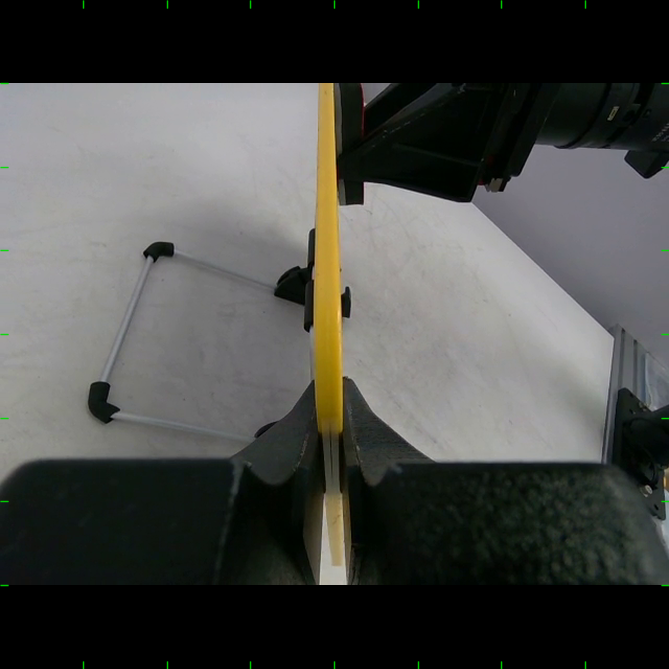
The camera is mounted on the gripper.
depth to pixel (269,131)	52.6 centimeters
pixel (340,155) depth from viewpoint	23.5 centimeters
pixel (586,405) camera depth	53.5 centimeters
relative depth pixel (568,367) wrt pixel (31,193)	26.6 centimeters
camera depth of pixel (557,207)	70.9 centimeters
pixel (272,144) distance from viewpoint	51.4 centimeters
